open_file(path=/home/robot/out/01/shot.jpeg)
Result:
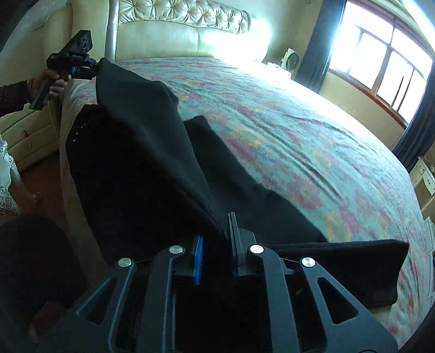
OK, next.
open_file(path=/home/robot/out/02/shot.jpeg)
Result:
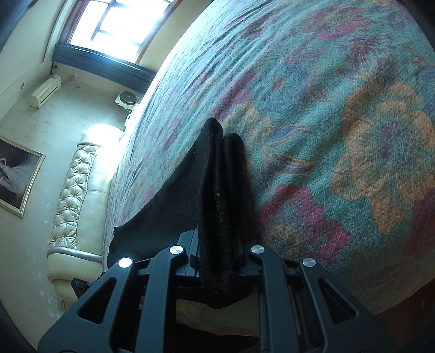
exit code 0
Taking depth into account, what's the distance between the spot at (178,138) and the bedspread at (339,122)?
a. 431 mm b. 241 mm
b. 241 mm
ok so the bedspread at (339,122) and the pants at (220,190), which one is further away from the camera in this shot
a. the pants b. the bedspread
a. the pants
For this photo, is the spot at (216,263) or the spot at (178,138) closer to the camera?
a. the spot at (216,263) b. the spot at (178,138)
a. the spot at (216,263)
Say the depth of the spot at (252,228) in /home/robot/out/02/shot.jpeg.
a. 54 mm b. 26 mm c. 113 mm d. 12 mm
c. 113 mm
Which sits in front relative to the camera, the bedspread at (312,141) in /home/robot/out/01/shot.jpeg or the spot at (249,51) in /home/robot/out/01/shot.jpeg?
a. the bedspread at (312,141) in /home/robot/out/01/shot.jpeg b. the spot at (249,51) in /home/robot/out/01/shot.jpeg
a. the bedspread at (312,141) in /home/robot/out/01/shot.jpeg
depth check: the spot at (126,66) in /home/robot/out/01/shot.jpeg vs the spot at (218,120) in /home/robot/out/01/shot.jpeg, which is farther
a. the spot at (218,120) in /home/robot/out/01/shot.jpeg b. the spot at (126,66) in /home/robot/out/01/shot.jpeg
b. the spot at (126,66) in /home/robot/out/01/shot.jpeg
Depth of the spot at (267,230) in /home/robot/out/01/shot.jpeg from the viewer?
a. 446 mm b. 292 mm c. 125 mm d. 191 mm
d. 191 mm
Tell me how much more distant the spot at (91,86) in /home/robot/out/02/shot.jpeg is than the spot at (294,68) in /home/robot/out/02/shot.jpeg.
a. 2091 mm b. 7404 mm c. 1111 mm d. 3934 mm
a. 2091 mm
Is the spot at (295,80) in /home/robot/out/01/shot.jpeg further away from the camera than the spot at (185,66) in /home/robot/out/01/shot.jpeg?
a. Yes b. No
a. Yes
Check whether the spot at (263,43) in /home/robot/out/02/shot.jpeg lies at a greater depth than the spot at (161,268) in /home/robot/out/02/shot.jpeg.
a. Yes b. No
a. Yes
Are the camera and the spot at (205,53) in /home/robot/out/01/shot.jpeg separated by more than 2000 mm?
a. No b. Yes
a. No
